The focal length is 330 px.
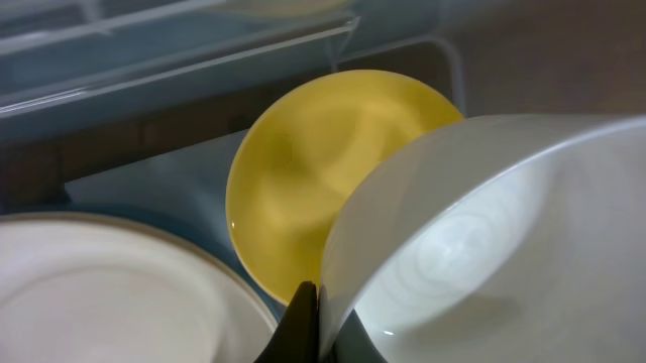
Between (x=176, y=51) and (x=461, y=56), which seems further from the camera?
(x=461, y=56)

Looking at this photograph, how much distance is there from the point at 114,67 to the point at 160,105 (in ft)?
0.096

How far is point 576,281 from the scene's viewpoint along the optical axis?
0.121 metres

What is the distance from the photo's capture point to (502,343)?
5.03 inches

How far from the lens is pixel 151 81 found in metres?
0.177

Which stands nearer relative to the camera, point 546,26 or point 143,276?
point 143,276

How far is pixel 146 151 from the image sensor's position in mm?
185

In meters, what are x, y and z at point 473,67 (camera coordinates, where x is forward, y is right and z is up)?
(0.201, 0.092, 0.071)

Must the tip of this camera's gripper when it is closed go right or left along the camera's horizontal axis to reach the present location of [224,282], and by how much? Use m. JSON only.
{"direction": "left", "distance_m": 0.045}

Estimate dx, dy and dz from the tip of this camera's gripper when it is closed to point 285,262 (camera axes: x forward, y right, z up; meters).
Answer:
(0.071, -0.019, -0.007)

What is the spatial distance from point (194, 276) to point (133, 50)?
0.409ft

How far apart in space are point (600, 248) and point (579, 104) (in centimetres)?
14.7

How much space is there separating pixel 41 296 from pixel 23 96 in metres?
0.106

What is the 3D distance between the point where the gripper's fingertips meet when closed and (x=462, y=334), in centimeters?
7.2

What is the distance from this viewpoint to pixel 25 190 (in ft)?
0.597

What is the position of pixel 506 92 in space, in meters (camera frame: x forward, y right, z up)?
(0.209, 0.117, 0.058)

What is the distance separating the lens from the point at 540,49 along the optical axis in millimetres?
205

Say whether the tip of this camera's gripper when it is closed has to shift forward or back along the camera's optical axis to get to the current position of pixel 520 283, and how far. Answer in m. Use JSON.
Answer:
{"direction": "forward", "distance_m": 0.033}

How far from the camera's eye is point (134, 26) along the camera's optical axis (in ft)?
0.556

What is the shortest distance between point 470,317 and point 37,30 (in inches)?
9.69

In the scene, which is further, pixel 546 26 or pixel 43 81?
pixel 546 26

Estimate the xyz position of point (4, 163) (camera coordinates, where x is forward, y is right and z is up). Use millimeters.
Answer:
(177, -175, 10)

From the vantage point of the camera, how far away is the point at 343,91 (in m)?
0.162

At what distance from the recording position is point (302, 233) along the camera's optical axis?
0.587 ft

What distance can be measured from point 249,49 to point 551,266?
175mm
